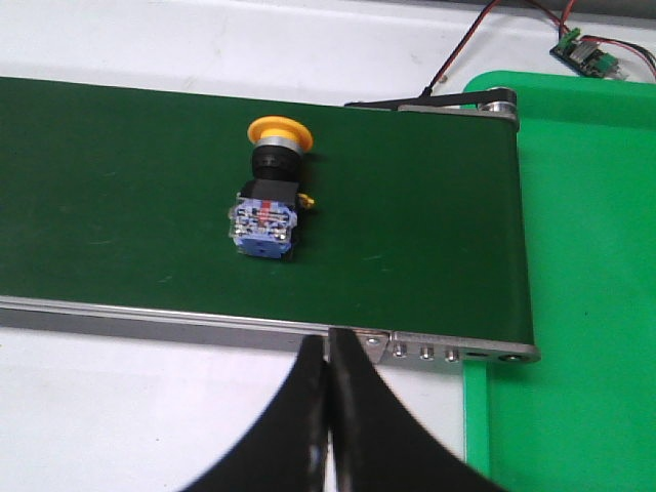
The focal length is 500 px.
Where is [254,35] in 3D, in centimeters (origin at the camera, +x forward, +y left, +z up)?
(41.5, 6.4, 16.4)

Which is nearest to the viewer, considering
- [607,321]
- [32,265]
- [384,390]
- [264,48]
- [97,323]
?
[384,390]

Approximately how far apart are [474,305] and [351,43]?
0.25 metres

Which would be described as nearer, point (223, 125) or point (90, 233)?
point (90, 233)

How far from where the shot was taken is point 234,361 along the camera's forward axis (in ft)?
1.03

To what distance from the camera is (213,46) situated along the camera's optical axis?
41.0 cm

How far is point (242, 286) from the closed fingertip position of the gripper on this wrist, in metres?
0.16

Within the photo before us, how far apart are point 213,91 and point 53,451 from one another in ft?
0.88

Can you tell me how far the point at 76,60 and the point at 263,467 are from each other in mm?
428

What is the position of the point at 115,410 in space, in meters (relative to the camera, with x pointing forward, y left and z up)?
(0.299, 0.128, -0.103)

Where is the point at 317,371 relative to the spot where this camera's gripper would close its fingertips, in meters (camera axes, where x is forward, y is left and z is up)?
(-0.024, 0.003, 0.007)

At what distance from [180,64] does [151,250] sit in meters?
0.20

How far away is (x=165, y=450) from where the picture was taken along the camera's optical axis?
0.29m

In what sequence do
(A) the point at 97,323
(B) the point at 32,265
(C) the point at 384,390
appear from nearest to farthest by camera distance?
1. (C) the point at 384,390
2. (B) the point at 32,265
3. (A) the point at 97,323

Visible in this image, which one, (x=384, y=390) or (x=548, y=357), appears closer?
(x=384, y=390)

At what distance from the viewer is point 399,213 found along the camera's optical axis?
0.28 m

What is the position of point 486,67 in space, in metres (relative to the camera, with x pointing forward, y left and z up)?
(0.406, -0.124, 0.135)

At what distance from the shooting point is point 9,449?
28.8 centimetres

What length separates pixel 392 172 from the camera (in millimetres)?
296

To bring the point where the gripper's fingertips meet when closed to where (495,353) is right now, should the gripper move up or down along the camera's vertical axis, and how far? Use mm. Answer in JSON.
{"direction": "down", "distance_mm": 29}

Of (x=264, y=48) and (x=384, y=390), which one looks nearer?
(x=384, y=390)

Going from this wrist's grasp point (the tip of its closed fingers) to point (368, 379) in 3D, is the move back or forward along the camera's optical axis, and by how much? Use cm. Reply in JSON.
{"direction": "back", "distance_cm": 2.7}

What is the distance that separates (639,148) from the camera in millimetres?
377

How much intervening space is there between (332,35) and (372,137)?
157 mm

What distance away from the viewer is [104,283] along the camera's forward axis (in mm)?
264

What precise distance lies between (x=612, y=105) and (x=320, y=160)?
0.23 metres

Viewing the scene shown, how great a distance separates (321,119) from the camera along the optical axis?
12.15 inches
